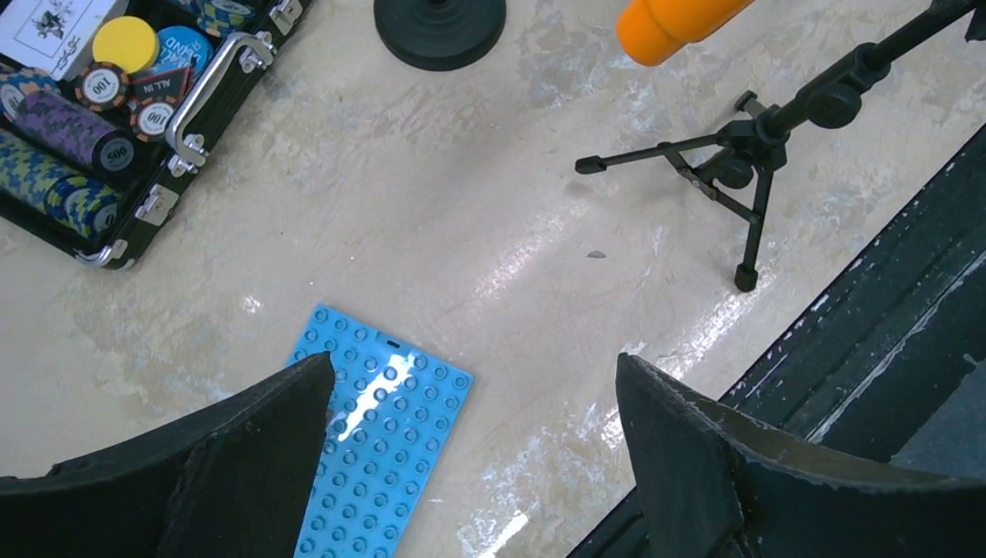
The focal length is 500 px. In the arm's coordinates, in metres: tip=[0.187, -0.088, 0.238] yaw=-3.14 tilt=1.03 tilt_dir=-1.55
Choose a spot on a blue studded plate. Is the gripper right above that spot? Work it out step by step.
Blue studded plate: pixel (401, 390)
Spot straight below the gripper: (494, 373)
Error right in the image ≈ -0.066 m
Error up in the image ≈ -0.013 m
Image right, in the arm's axes = (cos(yaw), sin(yaw)) = (cos(-3.14), sin(-3.14)) = (-1.000, -0.002)
Image up, in the arm's axes = (-sin(yaw), cos(yaw)) = (0.002, -1.000)
Move = error right × image right + error up × image up = -0.066 × (-1.000, -0.002) + (-0.013) × (0.002, -1.000) = (0.066, 0.013) m
New position = tip + move = (0.187, -0.088) + (0.066, 0.013) = (0.253, -0.075) m
Distance to move = √(0.066² + 0.013²) = 0.067 m
Lined up (within 0.02 m)? 0.067 ≥ 0.02, so no
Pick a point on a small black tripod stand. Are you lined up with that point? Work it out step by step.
Small black tripod stand: pixel (827, 104)
Spot straight below the gripper: (494, 373)
Error right in the image ≈ 0.164 m
Error up in the image ≈ 0.127 m
Image right, in the arm's axes = (cos(yaw), sin(yaw)) = (cos(-3.14), sin(-3.14)) = (-1.000, -0.002)
Image up, in the arm's axes = (-sin(yaw), cos(yaw)) = (0.002, -1.000)
Move = error right × image right + error up × image up = 0.164 × (-1.000, -0.002) + 0.127 × (0.002, -1.000) = (-0.164, -0.127) m
New position = tip + move = (0.187, -0.088) + (-0.164, -0.127) = (0.023, -0.215) m
Distance to move = √((-0.164)² + (-0.127)²) = 0.207 m
Lined up (within 0.02 m)? 0.207 ≥ 0.02, so no
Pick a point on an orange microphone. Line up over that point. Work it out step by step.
Orange microphone: pixel (662, 23)
Spot straight below the gripper: (494, 373)
Error right in the image ≈ 0.063 m
Error up in the image ≈ 0.118 m
Image right, in the arm's axes = (cos(yaw), sin(yaw)) = (cos(-3.14), sin(-3.14)) = (-1.000, -0.002)
Image up, in the arm's axes = (-sin(yaw), cos(yaw)) = (0.002, -1.000)
Move = error right × image right + error up × image up = 0.063 × (-1.000, -0.002) + 0.118 × (0.002, -1.000) = (-0.063, -0.118) m
New position = tip + move = (0.187, -0.088) + (-0.063, -0.118) = (0.124, -0.206) m
Distance to move = √((-0.063)² + (-0.118)²) = 0.134 m
Lined up already (within 0.02 m)? 0.134 ≥ 0.02, so no
